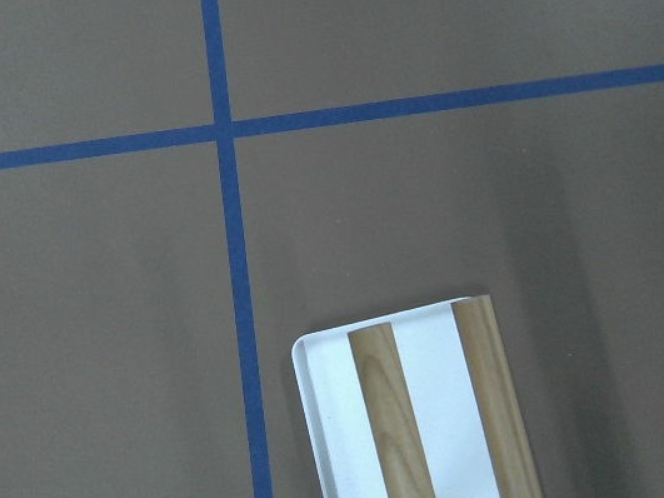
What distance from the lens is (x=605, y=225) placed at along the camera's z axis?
32.3cm

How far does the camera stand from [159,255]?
12.65 inches

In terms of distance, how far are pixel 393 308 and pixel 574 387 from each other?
104 mm

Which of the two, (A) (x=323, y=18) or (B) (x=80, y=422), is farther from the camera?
(A) (x=323, y=18)

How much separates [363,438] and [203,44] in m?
0.24

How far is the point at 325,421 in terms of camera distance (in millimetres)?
310

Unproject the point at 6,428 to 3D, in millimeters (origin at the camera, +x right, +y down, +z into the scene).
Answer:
(-177, 98, 310)

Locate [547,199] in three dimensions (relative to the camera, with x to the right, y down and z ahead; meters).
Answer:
(0.118, -0.027, 0.325)

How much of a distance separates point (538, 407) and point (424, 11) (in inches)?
9.02

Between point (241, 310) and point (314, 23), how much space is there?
0.561 feet

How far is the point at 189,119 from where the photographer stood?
33.1 centimetres

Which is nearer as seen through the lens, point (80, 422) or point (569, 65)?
point (80, 422)

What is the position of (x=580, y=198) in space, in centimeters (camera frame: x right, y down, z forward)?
(13.7, -2.8, 32.5)

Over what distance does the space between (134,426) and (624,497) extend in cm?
26.0

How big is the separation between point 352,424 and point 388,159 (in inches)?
5.76

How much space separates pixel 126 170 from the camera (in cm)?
32.7

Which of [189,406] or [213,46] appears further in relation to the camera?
[213,46]

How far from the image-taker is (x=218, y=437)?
0.31 metres

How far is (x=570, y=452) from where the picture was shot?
1.013 feet

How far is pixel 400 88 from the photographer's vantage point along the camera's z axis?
33.3 centimetres

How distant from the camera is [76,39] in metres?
0.34
